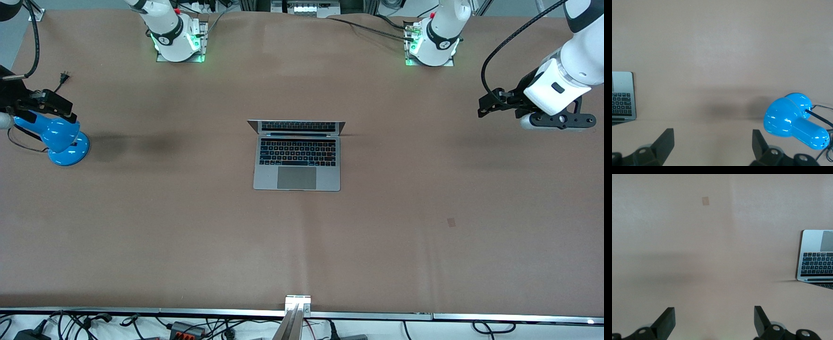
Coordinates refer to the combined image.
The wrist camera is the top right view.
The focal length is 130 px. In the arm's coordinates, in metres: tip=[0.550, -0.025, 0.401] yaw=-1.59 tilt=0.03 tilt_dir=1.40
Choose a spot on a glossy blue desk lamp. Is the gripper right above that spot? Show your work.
Glossy blue desk lamp: at (794, 119)
Spot straight below the gripper: (722, 86)
Offset right in the image ≈ 0.187 m
Offset up in the image ≈ -0.052 m
Image right, in the arm's axes = (cos(yaw), sin(yaw)) = (cos(-1.59), sin(-1.59)) = (-0.019, -1.000)
Image up, in the arm's axes = (-sin(yaw), cos(yaw)) = (1.000, -0.019)
Move = offset right × image right + offset up × image up = 0.187 × (-0.019, -1.000) + (-0.052) × (1.000, -0.019) = (-0.056, -0.186) m
Target = tip + move = (0.550, -0.025) + (-0.056, -0.186) = (0.494, -0.211) m
Length of the move = √((-0.056)² + (-0.186)²) = 0.194 m
Lined up (within 0.02 m)? 0.194 ≥ 0.02, so no
